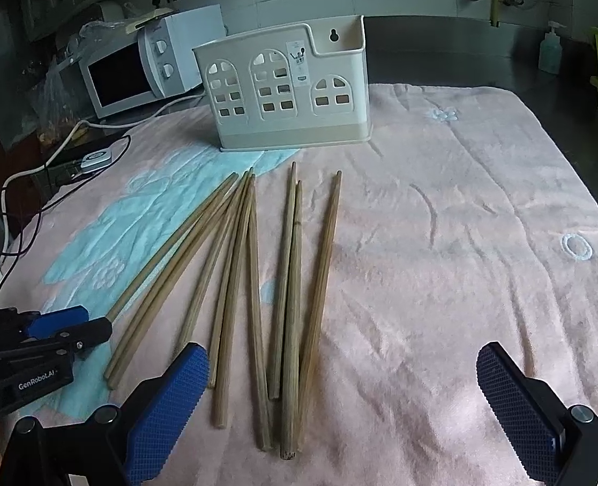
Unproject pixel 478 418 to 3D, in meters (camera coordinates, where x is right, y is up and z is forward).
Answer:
(0.084, -0.085, 0.126)

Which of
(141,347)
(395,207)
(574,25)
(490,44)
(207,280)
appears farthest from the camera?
(490,44)

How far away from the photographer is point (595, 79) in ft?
1.327

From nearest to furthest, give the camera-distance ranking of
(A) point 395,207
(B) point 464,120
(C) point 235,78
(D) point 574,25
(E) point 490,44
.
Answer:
(A) point 395,207 < (C) point 235,78 < (B) point 464,120 < (D) point 574,25 < (E) point 490,44

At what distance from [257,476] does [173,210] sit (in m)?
0.269

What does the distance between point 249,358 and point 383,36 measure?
3.472ft

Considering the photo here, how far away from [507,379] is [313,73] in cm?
32.8

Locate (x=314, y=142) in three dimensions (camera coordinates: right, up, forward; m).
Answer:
(0.017, 0.116, 0.370)

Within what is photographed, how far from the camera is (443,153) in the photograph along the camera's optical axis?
0.310m

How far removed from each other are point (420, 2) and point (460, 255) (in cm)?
99.9

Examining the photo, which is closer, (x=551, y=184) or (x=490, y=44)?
(x=551, y=184)

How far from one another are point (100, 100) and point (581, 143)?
130.0cm

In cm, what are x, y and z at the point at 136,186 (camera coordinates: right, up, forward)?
(-22.0, 7.6, 40.3)

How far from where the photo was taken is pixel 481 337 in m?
0.158

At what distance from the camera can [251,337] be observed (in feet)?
0.639

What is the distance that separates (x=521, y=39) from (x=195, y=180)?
3.503ft

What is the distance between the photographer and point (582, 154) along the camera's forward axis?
11.99 inches

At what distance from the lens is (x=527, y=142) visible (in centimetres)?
30.9

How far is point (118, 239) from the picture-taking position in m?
0.316

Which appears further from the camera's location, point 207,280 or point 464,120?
point 464,120

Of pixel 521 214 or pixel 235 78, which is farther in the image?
pixel 235 78

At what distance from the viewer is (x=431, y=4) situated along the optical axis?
78.0 centimetres

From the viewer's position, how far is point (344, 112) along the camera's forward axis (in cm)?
34.1
